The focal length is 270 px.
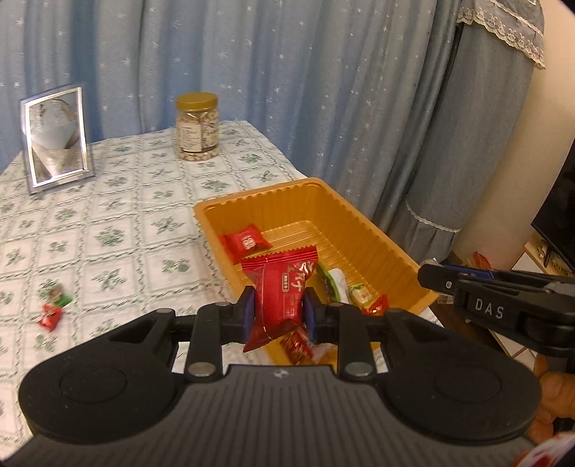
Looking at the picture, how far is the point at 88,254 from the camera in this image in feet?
1.093

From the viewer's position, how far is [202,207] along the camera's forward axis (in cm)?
35.0

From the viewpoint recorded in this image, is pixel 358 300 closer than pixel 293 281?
No

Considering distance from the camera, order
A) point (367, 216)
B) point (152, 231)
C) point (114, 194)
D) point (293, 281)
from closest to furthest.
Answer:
point (293, 281), point (152, 231), point (114, 194), point (367, 216)

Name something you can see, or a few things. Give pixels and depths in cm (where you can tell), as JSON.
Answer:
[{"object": "lace-trimmed cover", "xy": [503, 32]}, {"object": "table", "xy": [119, 223], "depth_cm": 39.1}]

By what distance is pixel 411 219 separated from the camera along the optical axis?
1.258 m

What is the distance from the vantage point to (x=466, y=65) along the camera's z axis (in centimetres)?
76.3

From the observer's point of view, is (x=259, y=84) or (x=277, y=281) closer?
(x=277, y=281)

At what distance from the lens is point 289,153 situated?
3.537 feet

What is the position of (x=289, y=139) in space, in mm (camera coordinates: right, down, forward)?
(36, -350, 1034)

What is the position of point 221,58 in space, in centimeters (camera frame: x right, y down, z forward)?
(-17.4, -50.4, 67.7)

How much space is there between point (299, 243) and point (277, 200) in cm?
7.4

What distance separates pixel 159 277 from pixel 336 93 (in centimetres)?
84.3

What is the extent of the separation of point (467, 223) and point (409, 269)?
1409 millimetres

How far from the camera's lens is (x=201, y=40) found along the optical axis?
635 millimetres

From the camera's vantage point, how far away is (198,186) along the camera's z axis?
1.619ft

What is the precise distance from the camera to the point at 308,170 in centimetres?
108.4

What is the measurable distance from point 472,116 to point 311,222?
37.33 inches
